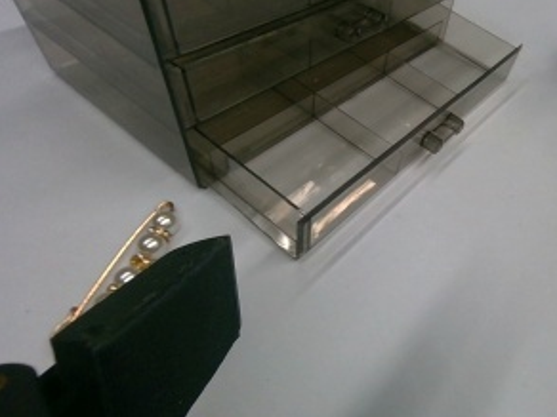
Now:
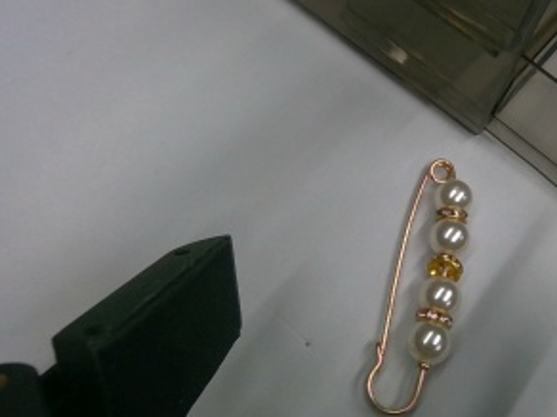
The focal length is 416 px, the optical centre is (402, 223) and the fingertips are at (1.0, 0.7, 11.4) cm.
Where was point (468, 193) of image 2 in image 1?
[173, 220]
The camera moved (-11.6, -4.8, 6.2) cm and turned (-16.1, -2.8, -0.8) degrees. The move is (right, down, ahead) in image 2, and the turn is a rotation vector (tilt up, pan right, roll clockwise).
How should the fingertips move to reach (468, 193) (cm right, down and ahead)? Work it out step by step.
Match in image 1: (173, 220)
Lens distortion: small
With the camera's turn undone = (173, 220) rotated by (16.1, 2.8, 0.8) degrees = (191, 98)
Shift in x = 191 - 468 = -277 px
Pixels from centre = 191 - 402 = -211 px
Depth = (focal length * move right - pixels from centre * move ahead) / shift = (416 * (-11.6) - (-211) * 6.2) / (-277) = (-4825.6 - (-1308.2)) / (-277) = -3517.4 / (-277) = 12.7 cm
Right of the camera = (x - centre x) * depth / focal length = (468 - 402) * 12.7 / 416 = 2.0 cm
Down from the camera = (y - centre y) * depth / focal length = (193 - 223) * 12.7 / 416 = -0.9 cm
Offset = (right, down, depth) - fingertips = (2.0, -0.9, 12.7) - (1.0, 0.7, 11.4) = (1.0, -1.6, 1.3) cm
Is that point where the fingertips would close? no
